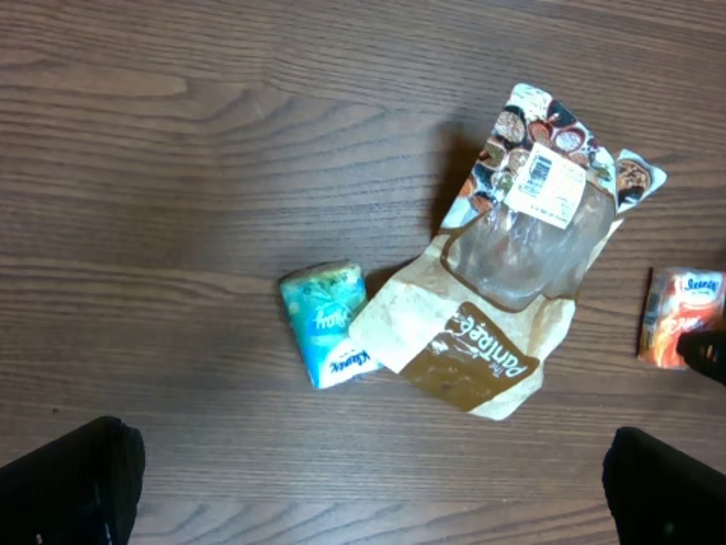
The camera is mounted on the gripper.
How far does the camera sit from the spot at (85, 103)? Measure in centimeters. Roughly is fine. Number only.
30
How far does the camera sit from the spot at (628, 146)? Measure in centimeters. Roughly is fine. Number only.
37
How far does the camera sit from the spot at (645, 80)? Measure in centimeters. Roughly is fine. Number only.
36
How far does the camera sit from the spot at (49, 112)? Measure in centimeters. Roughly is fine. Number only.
30
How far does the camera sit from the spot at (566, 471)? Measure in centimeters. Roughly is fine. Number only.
39
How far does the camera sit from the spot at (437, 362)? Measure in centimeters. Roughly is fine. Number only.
31
